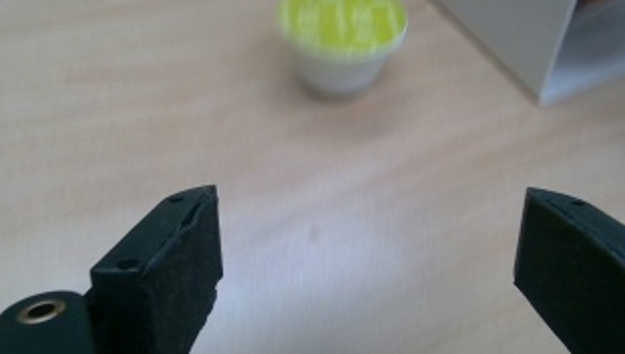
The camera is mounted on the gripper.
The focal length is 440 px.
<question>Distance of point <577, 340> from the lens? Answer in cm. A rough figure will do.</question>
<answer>8 cm.</answer>
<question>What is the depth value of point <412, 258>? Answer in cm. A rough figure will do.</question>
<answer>16 cm.</answer>
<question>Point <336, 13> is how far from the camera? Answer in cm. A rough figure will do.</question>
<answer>19 cm.</answer>
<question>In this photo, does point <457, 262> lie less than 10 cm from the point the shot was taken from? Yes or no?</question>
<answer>No.</answer>
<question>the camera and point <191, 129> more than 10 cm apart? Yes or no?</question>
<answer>Yes.</answer>
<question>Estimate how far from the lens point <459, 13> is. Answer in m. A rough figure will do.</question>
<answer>0.24 m.</answer>
